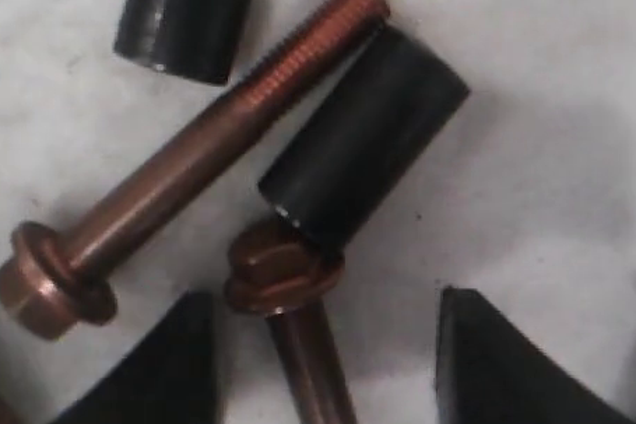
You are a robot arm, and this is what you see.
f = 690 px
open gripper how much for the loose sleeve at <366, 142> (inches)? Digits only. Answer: 0.7
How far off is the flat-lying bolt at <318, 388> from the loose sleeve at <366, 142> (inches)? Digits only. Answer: 1.8
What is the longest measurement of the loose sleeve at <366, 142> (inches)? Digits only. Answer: 1.4
